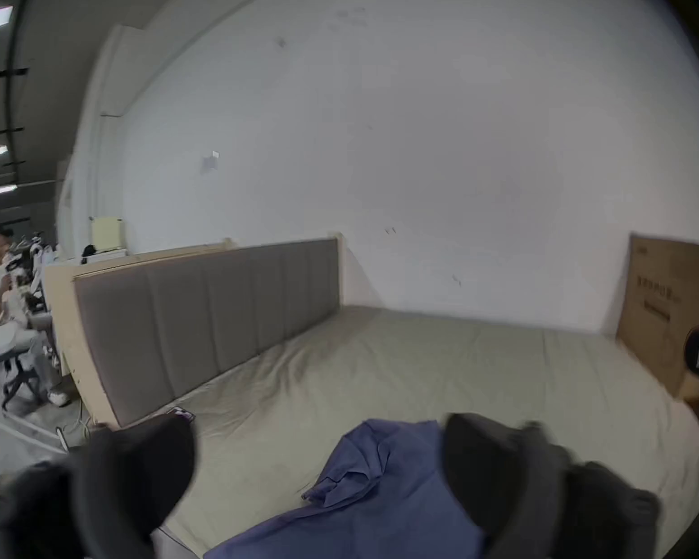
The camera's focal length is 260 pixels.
Question: Pixel (366,206) closer than 90 cm to the lens?
Answer: nope

Question: Would you say pixel (347,183) sits under 60 cm away from the camera?
Answer: nope

Question: What's the camera depth reading for pixel (347,448)? Answer in a sentence.
Answer: I'd say 39.5 cm.

Question: Give me the difference in range between pixel (492,378) and pixel (124,325), the first being farther. Tell me briefly.
Answer: Roughly 22.1 cm farther from the camera.

Question: i need the depth for pixel (355,86)
Answer in a sentence.
Answer: It's 112.2 cm away.

Question: What's the camera depth reading for pixel (124,328)? Tell me briefly.
Answer: 38.3 cm or so.

Question: need distance pixel (124,328) to pixel (347,183)
Tell me briefly.
Answer: Estimated: 116.0 cm.

